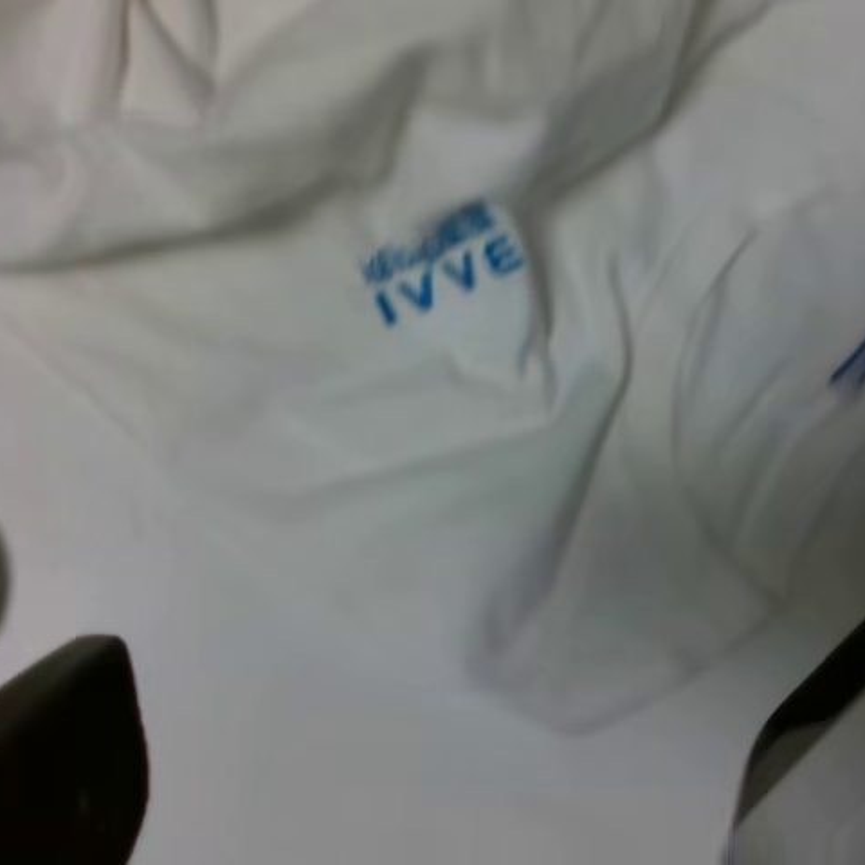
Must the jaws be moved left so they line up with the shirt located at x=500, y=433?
Yep.
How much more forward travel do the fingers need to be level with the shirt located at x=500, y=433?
8.5 inches.
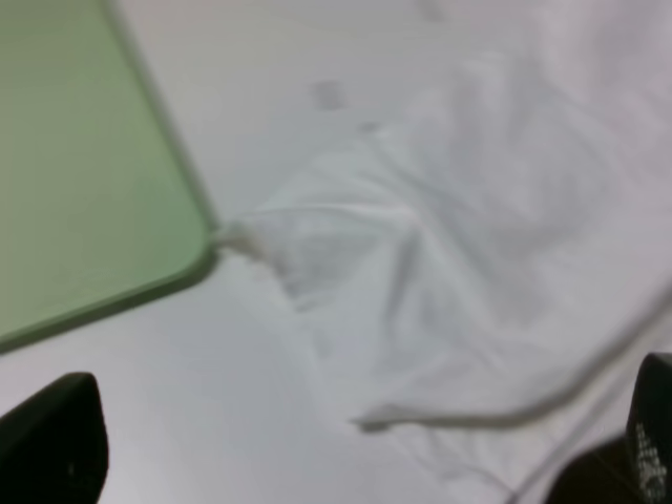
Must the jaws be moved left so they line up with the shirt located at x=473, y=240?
Nope.
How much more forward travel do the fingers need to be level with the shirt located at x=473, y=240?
11.1 inches.
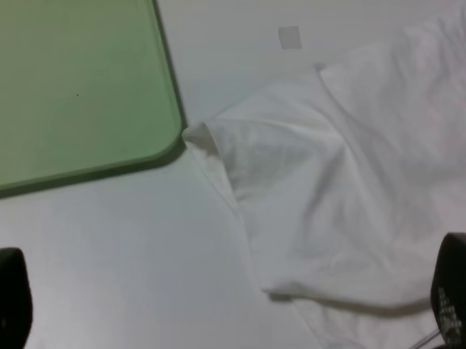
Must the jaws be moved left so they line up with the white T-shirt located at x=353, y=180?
Nope.
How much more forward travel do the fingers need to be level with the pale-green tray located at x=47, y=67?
13.7 inches.
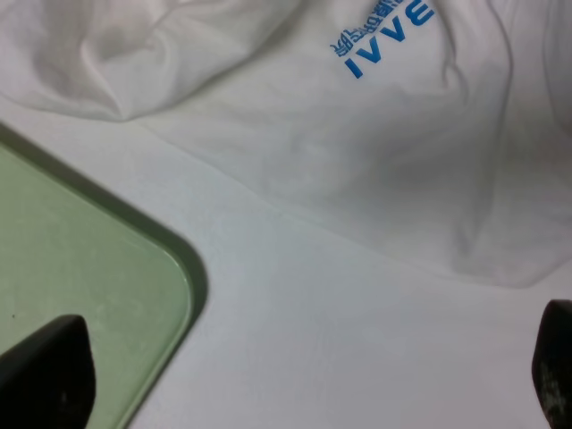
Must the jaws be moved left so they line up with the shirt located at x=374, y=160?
Nope.
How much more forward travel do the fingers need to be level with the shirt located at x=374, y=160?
7.0 inches.
